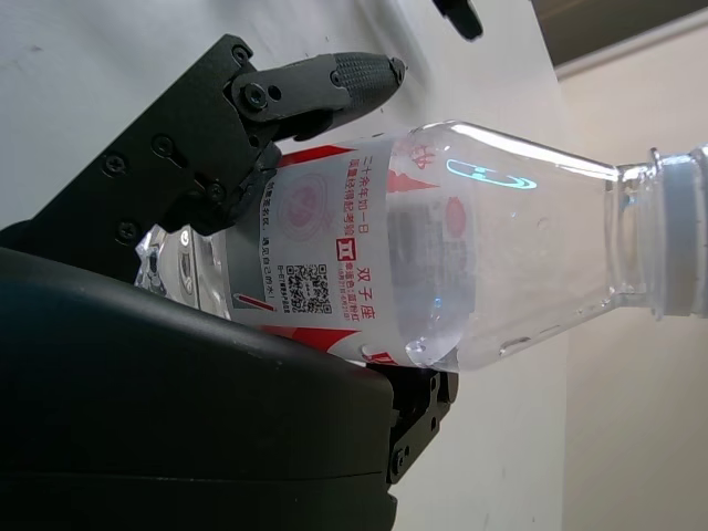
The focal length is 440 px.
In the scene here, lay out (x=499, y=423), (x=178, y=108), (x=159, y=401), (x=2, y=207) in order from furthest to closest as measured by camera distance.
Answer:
(x=499, y=423)
(x=2, y=207)
(x=178, y=108)
(x=159, y=401)

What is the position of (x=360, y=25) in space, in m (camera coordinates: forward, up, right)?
(0.294, 0.164, -0.002)

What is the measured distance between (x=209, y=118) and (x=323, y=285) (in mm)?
40

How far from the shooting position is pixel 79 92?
5.95 inches

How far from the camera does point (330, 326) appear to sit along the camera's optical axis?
0.10 m

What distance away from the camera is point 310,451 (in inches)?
2.77

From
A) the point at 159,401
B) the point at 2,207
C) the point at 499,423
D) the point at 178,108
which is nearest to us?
the point at 159,401

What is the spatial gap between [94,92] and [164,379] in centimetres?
14.5

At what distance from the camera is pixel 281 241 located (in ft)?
0.32

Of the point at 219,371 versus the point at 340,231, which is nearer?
the point at 219,371

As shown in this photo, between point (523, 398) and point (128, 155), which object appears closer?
point (128, 155)

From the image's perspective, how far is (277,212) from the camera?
0.318 feet

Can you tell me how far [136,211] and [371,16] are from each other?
0.960 feet

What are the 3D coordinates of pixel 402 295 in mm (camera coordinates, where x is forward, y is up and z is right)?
(88, -6, 8)

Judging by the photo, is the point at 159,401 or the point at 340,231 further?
the point at 340,231

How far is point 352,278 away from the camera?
0.296 ft

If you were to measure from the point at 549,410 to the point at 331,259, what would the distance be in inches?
22.98

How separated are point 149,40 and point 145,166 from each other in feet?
0.44

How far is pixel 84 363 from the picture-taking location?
50mm

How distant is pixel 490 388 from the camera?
42.4 cm

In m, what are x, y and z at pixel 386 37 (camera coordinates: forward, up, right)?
(0.320, 0.170, 0.017)

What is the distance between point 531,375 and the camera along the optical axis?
528 mm

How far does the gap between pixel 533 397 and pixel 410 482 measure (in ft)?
0.94
